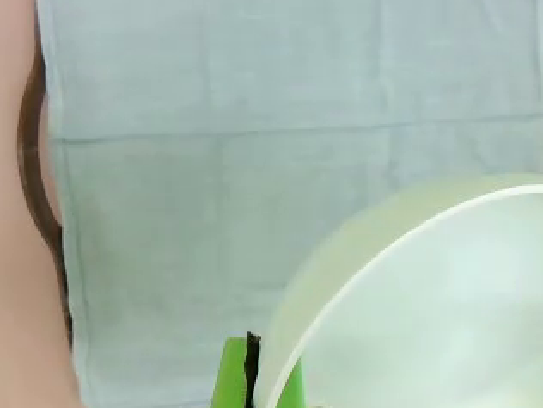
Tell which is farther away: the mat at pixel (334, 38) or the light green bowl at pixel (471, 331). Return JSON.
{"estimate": "mat"}
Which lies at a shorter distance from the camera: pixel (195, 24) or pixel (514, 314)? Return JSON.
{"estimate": "pixel (514, 314)"}
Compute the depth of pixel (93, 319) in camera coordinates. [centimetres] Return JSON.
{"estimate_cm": 37.4}
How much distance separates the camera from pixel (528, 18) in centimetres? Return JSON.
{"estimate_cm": 38.0}
